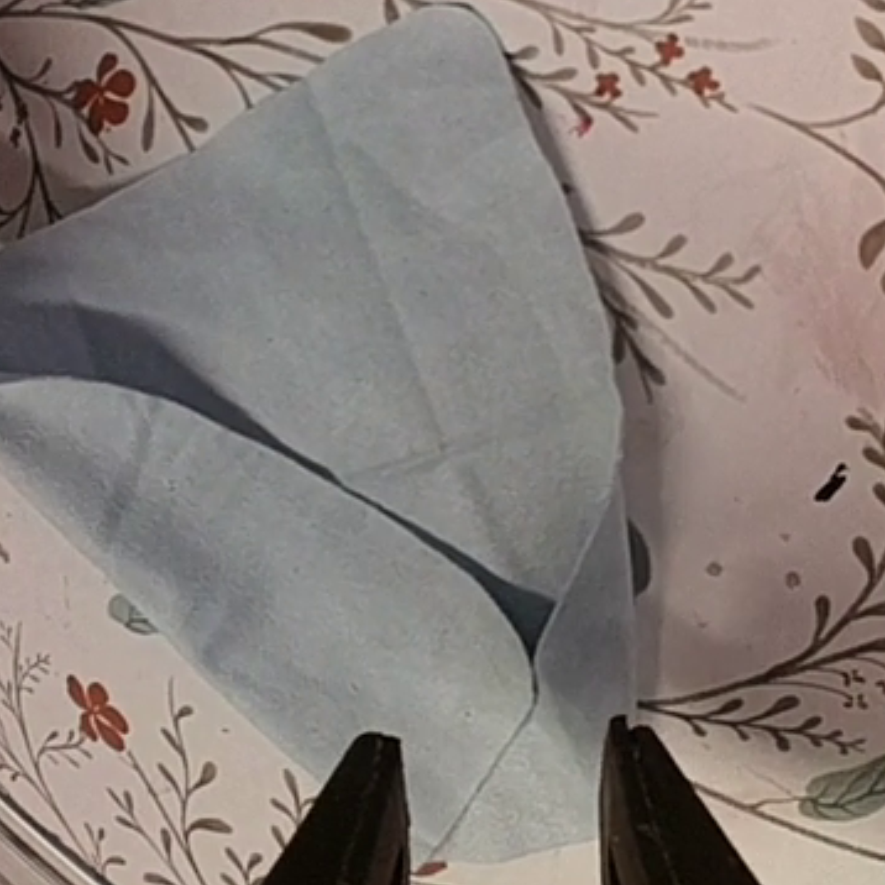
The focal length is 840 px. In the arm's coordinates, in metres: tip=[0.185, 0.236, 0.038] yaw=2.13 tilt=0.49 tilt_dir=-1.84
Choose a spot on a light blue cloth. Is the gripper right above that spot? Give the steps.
Light blue cloth: at (297, 376)
Spot straight below the gripper: (569, 657)
Error right in the picture ≈ -0.043 m
Error up in the picture ≈ 0.042 m
Picture right, in the arm's axes = (cos(yaw), sin(yaw)) = (cos(2.13), sin(2.13)) = (-0.531, 0.848)
Picture up, in the arm's axes = (-sin(yaw), cos(yaw)) = (-0.848, -0.531)
Move = error right × picture right + error up × picture up = -0.043 × (-0.531, 0.848) + 0.042 × (-0.848, -0.531) = (-0.013, -0.059) m
Target = tip + move = (0.185, 0.236) + (-0.013, -0.059) = (0.172, 0.177) m
Distance to move = √((-0.013)² + (-0.059)²) = 0.060 m
Lined up (within 0.02 m)? 0.060 ≥ 0.02, so no
